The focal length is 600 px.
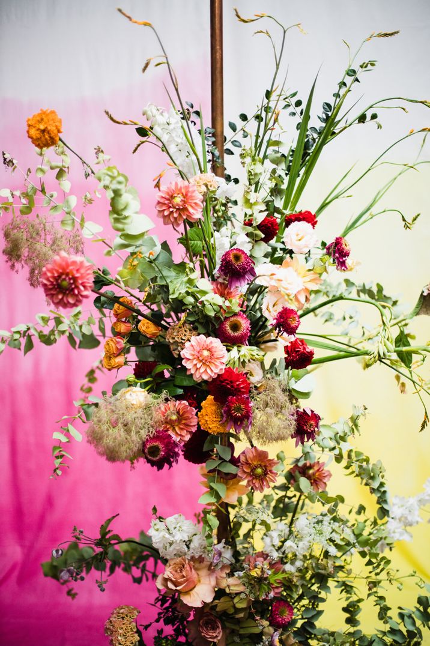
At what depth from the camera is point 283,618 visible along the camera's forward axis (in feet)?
3.14

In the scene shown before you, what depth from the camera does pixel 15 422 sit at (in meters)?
1.87

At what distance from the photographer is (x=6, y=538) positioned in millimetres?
1847

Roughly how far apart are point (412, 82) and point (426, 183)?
326 millimetres

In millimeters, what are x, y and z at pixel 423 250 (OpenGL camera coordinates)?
(678, 237, -1937)

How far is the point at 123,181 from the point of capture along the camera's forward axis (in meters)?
0.75

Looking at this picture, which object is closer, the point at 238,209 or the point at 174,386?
the point at 174,386

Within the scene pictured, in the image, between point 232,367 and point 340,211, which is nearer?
point 232,367

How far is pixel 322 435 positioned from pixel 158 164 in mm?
1188

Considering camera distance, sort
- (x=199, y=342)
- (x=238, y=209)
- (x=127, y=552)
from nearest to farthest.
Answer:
(x=199, y=342) < (x=127, y=552) < (x=238, y=209)

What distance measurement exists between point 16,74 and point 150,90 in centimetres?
44

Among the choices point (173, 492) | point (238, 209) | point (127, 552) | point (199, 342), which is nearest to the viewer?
point (199, 342)

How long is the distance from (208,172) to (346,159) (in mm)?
1019

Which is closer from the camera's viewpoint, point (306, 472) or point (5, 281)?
point (306, 472)

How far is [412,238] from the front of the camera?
1.94m

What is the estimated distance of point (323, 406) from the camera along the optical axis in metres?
1.88

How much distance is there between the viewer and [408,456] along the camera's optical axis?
6.17ft

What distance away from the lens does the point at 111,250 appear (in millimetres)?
831

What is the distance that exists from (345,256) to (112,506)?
1.26 metres

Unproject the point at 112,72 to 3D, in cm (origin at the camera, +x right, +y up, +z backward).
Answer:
(-33, 80, -190)

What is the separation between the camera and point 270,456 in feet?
5.84

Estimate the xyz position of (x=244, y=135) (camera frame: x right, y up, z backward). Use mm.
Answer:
(50, 316, -1008)

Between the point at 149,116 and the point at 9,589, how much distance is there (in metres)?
1.51
